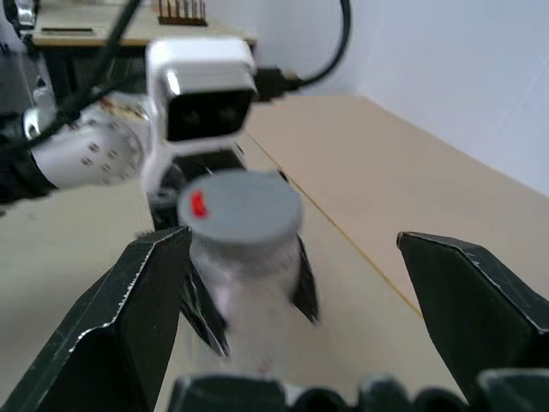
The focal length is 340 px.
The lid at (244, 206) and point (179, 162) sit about 0.068 meters from each other.
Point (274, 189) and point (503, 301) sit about 0.094 meters from each other.
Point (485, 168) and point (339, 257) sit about 0.436 meters from each other.
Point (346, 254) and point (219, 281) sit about 0.305 meters from each other.
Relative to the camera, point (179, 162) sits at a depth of 0.182 meters.
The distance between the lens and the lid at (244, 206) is 0.132 meters.
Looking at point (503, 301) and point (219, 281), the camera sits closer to point (503, 301).
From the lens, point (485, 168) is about 0.653 meters away.
